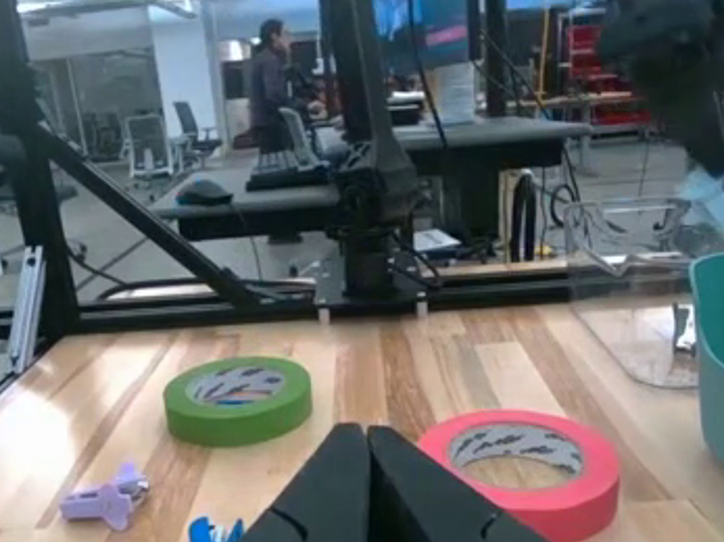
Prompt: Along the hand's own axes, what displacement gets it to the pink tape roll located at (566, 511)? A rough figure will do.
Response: 13 centimetres right, 16 centimetres down, 21 centimetres forward

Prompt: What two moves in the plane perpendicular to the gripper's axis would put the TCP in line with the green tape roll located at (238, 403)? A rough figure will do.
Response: 6 centimetres left, 18 centimetres down

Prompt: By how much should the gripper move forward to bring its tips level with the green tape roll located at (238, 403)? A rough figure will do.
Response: 37 centimetres

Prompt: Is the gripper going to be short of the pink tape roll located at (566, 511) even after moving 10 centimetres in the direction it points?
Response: Yes

